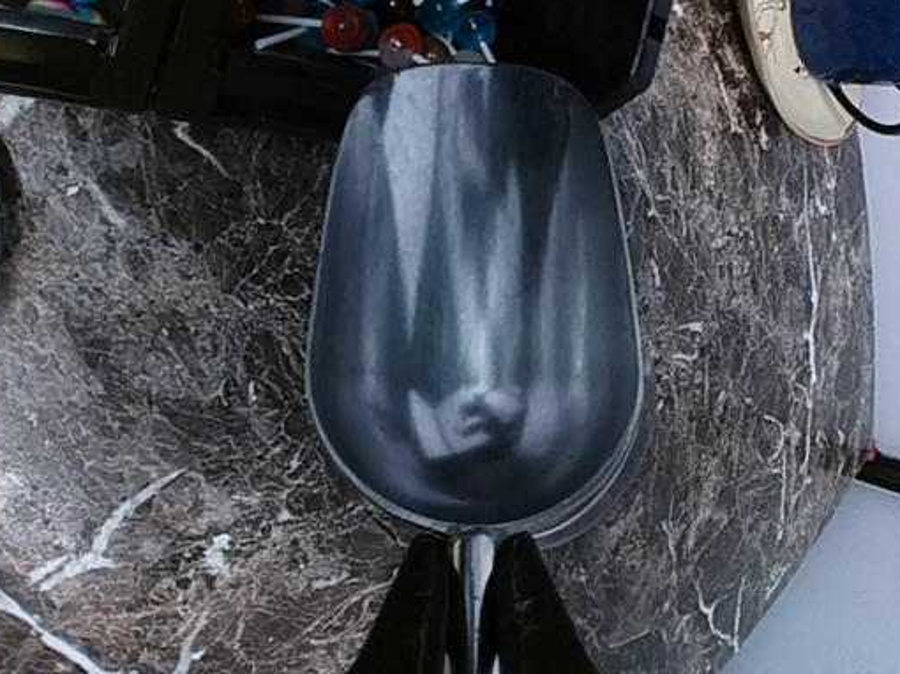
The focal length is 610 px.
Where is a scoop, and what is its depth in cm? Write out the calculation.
Position in the image: (475, 357)
Edge pixels: (307, 368), (641, 368)
Size in pixels = 641 - 307 = 334 px
Physical size: about 6.0 cm
Depth = focal length * physical size / size in pixels = 610 * 6.0 / 334 = 11.0 cm
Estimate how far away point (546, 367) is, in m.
0.107
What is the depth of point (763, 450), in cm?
39.2
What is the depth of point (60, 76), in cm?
11.8
